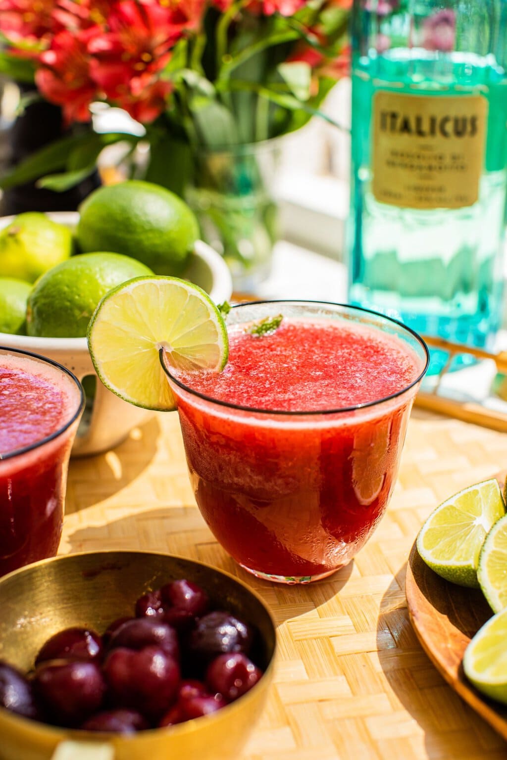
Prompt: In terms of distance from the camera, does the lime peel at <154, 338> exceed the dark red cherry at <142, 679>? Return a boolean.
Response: True

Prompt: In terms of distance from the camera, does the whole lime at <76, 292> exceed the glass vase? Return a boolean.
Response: False

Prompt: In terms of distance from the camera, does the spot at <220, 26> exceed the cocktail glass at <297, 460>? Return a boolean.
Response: True

